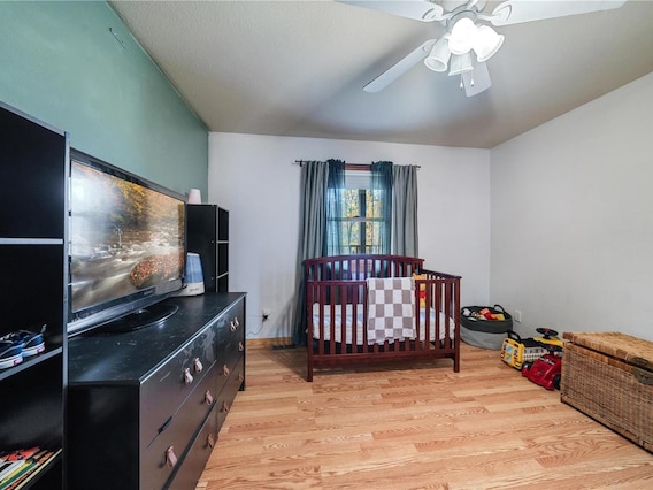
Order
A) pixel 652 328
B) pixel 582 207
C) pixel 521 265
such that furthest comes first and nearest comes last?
1. pixel 521 265
2. pixel 582 207
3. pixel 652 328

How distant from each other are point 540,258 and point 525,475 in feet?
6.58

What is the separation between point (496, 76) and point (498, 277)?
2229 millimetres

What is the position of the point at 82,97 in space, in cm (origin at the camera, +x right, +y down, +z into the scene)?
(-107, -65, 114)

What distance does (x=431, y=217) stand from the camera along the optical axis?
3058 mm

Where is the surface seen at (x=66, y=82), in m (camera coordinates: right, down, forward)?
(-1.06, -0.67, 1.06)

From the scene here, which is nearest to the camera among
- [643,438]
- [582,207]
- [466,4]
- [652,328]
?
[466,4]

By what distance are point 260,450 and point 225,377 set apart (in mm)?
423

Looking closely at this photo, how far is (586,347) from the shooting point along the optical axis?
64.6 inches

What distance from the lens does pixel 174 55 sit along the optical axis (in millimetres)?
1616

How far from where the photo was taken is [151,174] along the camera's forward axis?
169 cm

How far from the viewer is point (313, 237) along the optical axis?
275cm

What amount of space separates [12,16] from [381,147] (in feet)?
8.93

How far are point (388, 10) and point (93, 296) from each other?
64.2 inches

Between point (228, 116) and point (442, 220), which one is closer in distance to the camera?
point (228, 116)

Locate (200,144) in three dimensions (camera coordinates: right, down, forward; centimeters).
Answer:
(-124, -100, 252)

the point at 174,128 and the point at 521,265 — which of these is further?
the point at 521,265

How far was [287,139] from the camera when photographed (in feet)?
9.25

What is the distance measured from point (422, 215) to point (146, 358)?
9.59ft

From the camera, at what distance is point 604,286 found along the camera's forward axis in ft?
6.36

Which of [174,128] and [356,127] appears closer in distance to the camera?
[174,128]

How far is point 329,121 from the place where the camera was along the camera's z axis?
2.44 metres

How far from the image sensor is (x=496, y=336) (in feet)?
8.37
